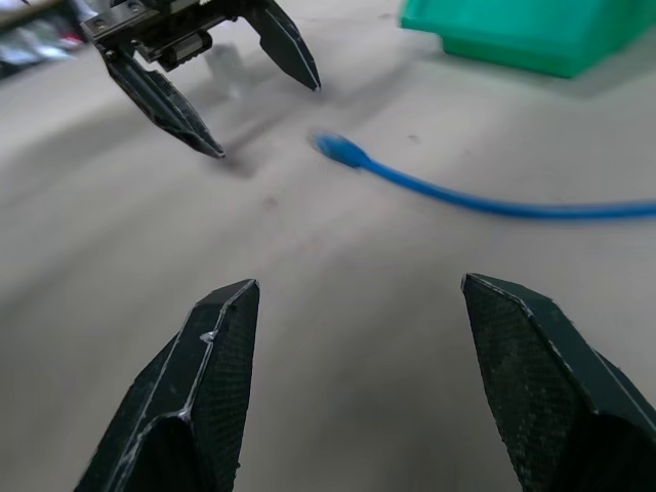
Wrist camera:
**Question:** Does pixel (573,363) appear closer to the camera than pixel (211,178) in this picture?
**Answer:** yes

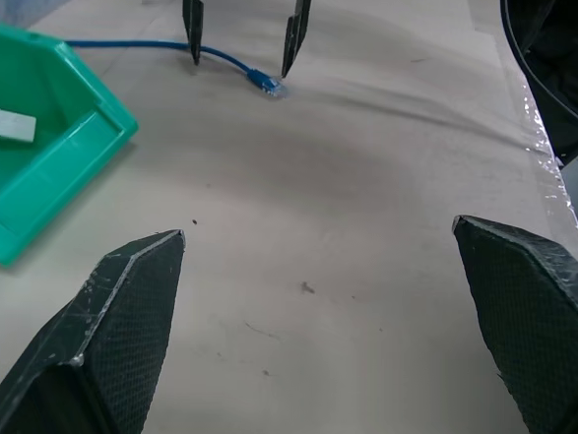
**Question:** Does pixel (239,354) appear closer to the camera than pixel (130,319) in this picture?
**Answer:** no

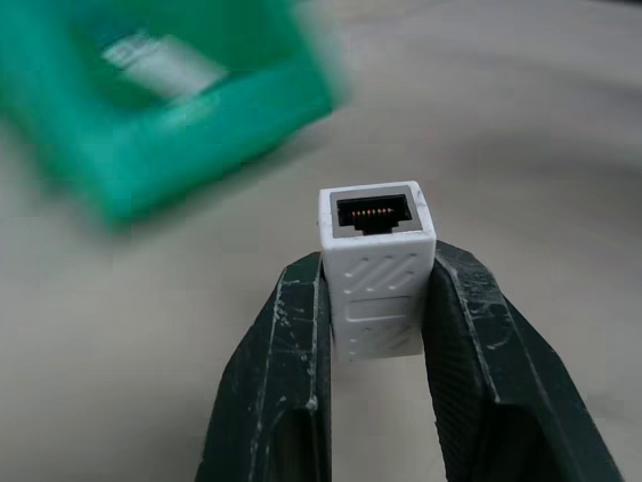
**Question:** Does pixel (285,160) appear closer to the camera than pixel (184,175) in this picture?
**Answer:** no

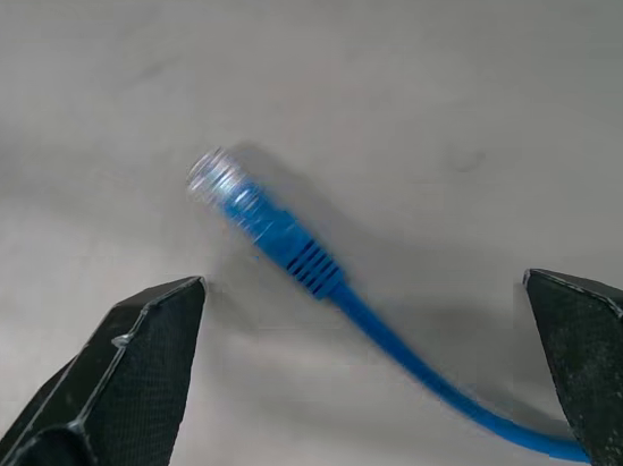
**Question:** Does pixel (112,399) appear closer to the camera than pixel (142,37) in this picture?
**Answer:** yes

